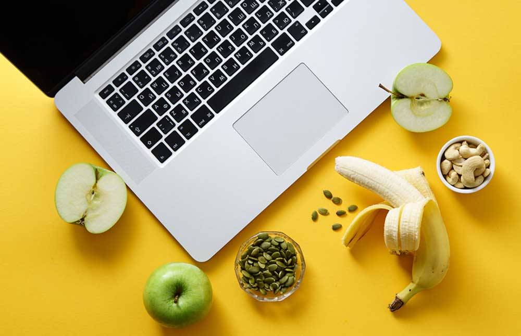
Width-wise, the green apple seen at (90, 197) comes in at 80mm.
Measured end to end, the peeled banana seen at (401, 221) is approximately 166mm.
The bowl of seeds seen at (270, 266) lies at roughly 850mm from the camera.
